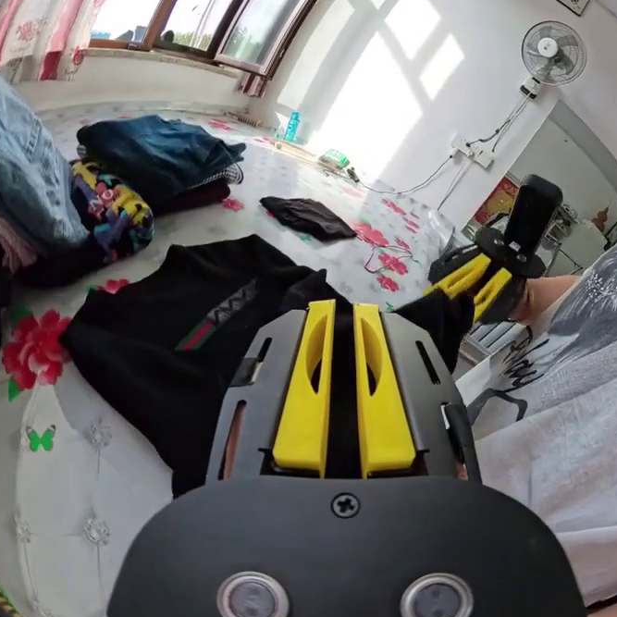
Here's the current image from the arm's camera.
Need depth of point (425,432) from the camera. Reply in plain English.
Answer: Point (425,432) has a depth from the camera of 6.3 cm.
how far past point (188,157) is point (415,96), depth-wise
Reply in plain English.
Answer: Relative to point (188,157), point (415,96) is further back by 86.3 cm.
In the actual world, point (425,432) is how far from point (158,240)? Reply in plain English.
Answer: A straight line from point (425,432) to point (158,240) would be 63.5 cm long.
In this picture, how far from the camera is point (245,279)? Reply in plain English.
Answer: The photo places point (245,279) at a depth of 54.3 cm.
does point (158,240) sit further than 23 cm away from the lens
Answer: yes
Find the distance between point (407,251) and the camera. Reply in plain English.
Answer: Point (407,251) is at a depth of 109.8 cm.
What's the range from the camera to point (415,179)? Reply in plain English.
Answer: The distance from the camera to point (415,179) is 171.9 cm.
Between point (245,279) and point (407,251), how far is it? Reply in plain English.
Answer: Point (407,251) and point (245,279) are 82.4 cm apart.
